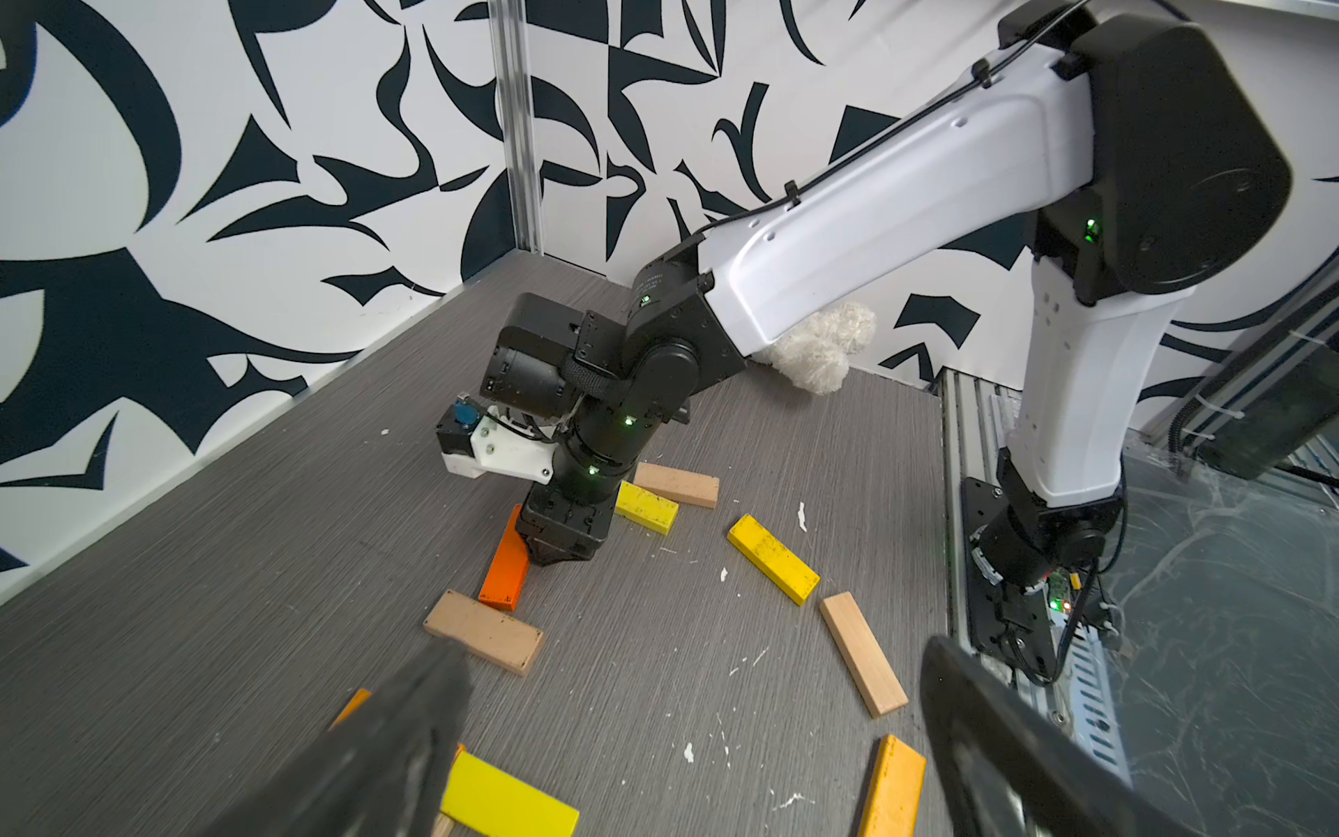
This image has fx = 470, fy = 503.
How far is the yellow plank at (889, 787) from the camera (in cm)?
34.1
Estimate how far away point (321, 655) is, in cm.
35.8
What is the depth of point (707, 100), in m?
0.643
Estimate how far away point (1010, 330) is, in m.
0.664
